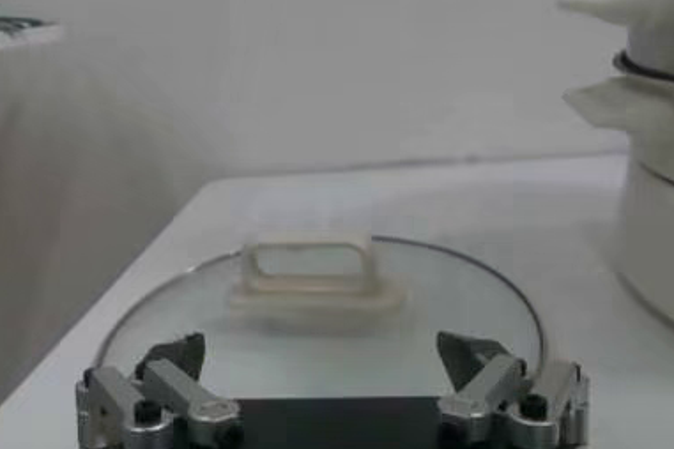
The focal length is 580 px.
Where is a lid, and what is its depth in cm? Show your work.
Pixel: (319, 333)
Opposite edges: (124, 317), (535, 317)
Apparent span = 535 − 124 = 411 px
True span ≈ 28.7 cm
Depth = focal length × true span / apparent span = 580 × 28.7 / 411 = 40.5 cm
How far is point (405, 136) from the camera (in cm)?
69.6
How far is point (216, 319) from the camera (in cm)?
41.3
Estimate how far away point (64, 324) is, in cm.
87.2
